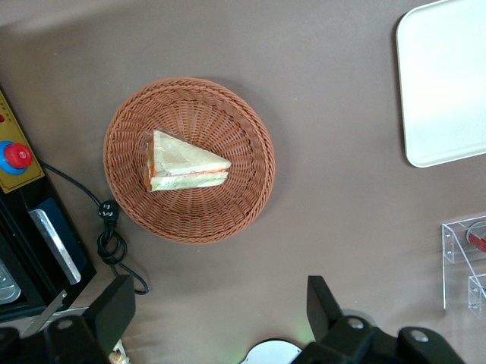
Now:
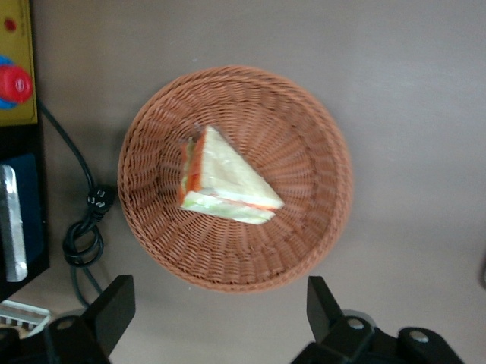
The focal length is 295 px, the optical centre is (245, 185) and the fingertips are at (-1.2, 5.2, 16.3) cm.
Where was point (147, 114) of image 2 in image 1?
[110, 139]
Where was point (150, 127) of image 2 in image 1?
[117, 147]
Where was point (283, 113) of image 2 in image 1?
[202, 99]
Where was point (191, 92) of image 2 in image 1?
[132, 112]
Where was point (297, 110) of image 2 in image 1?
[207, 94]
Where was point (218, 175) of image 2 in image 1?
[168, 160]
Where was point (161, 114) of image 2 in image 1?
[120, 135]
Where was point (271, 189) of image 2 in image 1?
[217, 155]
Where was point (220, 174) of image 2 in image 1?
[170, 159]
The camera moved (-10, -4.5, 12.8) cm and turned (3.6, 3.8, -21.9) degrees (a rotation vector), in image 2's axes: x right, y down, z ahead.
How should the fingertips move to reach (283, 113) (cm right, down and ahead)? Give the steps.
Same point in image 1: (202, 99)
Lens distortion: small
With the camera's turn undone = (202, 99) rotated by (-3.6, -3.8, 21.9) degrees = (215, 104)
Shift in x = 215 - 283 = -68 px
Pixels from centre = 215 - 245 = -30 px
Depth = (focal length * move right - pixels from centre * move ahead) / shift = (295 * (-10) - (-30) * 12.8) / (-68) = (-2950 - (-384)) / (-68) = -2566 / (-68) = 37.7 cm
Right of the camera = (x - centre x) * depth / focal length = (283 - 245) * 37.7 / 295 = 4.9 cm
Down from the camera = (y - centre y) * depth / focal length = (113 - 185) * 37.7 / 295 = -9.2 cm
From the fingertips = (right, down, depth) - fingertips = (4.9, -9.2, 37.7) - (-1.2, 5.2, 16.3) = (6.1, -14.4, 21.4) cm
Would closing now pinch that exact spot? no
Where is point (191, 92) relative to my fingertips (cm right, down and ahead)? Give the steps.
Same point in image 1: (132, 112)
Lens distortion: small
With the camera's turn undone = (132, 112) rotated by (-3.6, -3.8, 21.9) degrees = (144, 89)
Shift in x = 144 - 191 = -47 px
Pixels from centre = 144 - 245 = -101 px
Depth = (focal length * move right - pixels from centre * move ahead) / shift = (295 * (-10) - (-101) * 12.8) / (-47) = (-2950 - (-1292.8)) / (-47) = -1657.2 / (-47) = 35.3 cm
Right of the camera ~ -6.4 cm
Down from the camera ~ -11.3 cm
From the fingertips = (right, down, depth) - fingertips = (-6.4, -11.3, 35.3) - (-1.2, 5.2, 16.3) = (-5.2, -16.5, 19.0) cm
Would closing now pinch that exact spot? no
